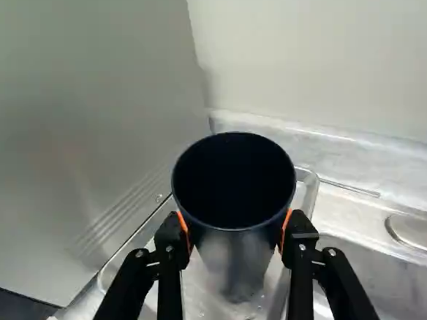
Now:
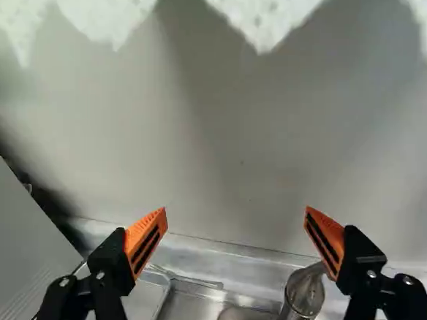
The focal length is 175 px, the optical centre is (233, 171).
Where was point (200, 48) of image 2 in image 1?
out of view
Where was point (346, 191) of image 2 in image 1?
out of view
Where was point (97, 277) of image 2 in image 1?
on the gripper
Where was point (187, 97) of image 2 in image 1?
out of view
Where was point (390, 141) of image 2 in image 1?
out of view
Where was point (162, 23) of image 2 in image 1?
out of view
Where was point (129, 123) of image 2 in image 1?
out of view
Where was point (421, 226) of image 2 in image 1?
out of view
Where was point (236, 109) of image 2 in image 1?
out of view
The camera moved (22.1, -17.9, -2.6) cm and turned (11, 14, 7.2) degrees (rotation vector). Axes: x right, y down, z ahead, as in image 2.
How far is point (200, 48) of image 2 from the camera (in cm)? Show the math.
Match in image 1: out of view, so can't triangulate
Depth by eye ≈ 19.4 cm
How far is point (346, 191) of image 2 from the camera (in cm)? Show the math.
Match in image 1: out of view, so can't triangulate
Depth by eye ≈ 25.3 cm
